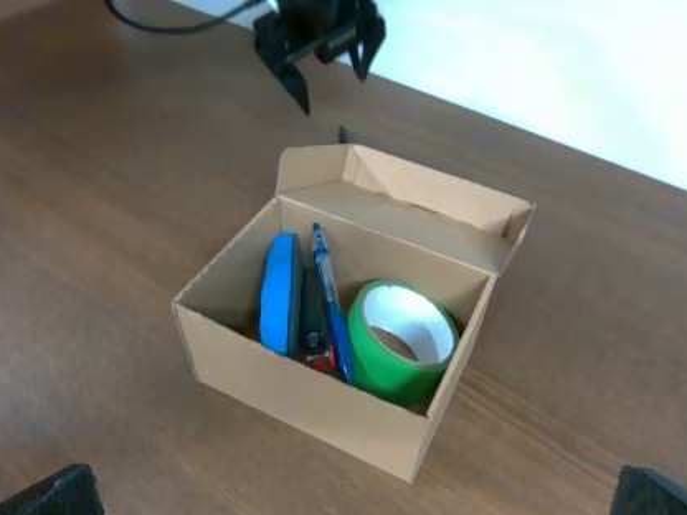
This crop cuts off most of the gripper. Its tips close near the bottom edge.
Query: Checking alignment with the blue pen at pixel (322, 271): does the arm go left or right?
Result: Left.
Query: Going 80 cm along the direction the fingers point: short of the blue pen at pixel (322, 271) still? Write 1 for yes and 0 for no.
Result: 0
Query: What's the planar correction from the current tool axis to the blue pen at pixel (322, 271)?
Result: 3.3 cm left, then 8.7 cm down.
